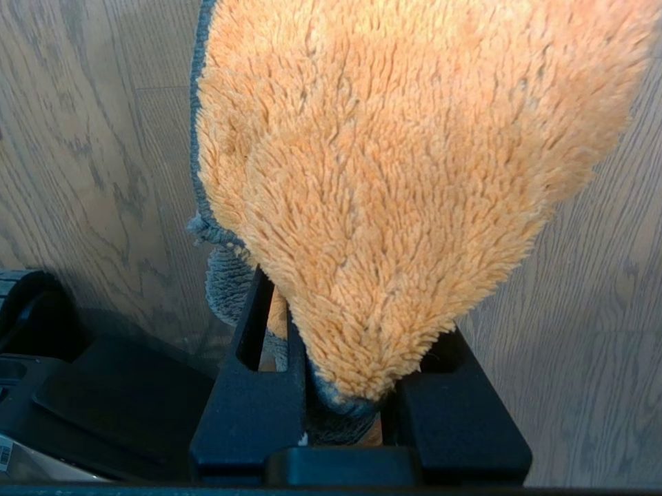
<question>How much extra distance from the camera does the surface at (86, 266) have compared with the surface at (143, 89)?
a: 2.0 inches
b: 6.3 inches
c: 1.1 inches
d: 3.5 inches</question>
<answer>d</answer>
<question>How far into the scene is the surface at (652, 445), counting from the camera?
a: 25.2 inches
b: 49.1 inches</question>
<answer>a</answer>
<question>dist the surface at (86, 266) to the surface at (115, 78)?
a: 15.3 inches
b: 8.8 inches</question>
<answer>b</answer>
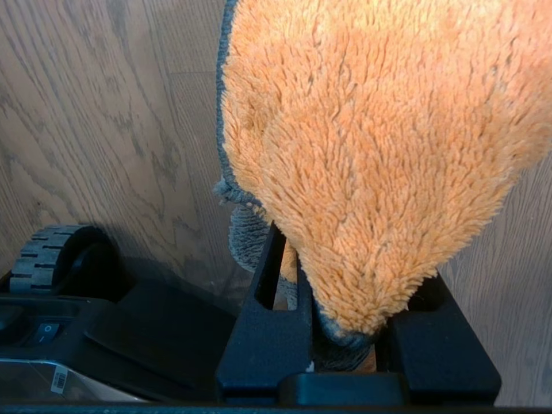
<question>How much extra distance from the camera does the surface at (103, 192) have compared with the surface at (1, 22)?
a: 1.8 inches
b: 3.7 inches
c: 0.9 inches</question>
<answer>b</answer>
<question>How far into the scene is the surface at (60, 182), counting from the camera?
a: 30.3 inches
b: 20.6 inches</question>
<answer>b</answer>
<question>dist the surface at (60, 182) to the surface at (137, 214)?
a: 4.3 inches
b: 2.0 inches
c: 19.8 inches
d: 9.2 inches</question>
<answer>a</answer>
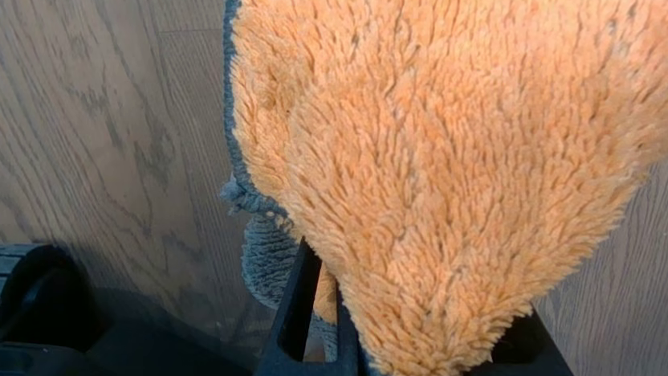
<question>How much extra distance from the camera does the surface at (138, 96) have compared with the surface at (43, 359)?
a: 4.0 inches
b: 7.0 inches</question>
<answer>a</answer>
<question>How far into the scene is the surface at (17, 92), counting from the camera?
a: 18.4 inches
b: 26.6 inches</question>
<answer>a</answer>
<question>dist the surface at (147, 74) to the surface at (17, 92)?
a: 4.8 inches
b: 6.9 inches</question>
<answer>a</answer>
